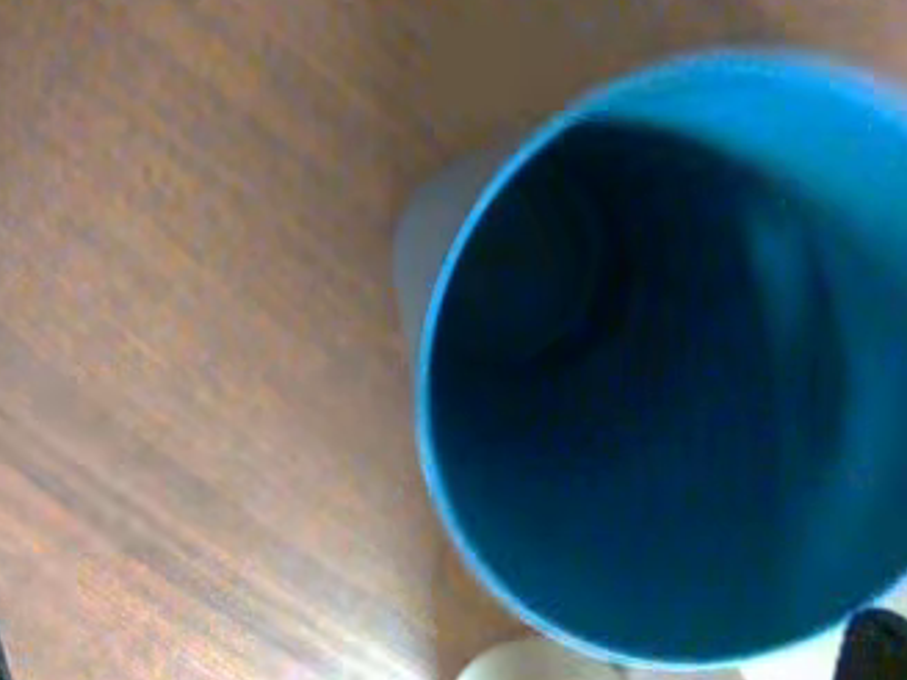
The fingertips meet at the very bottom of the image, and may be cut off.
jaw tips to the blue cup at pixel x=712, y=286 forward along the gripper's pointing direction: 14 cm
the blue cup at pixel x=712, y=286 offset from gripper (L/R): 7 cm to the right
